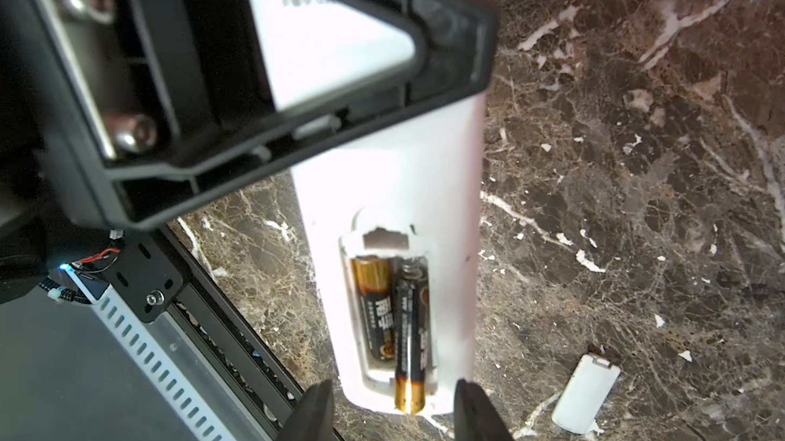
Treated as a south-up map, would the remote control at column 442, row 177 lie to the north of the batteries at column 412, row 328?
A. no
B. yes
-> A.
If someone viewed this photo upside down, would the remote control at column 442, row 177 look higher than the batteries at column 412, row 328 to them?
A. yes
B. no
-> B.
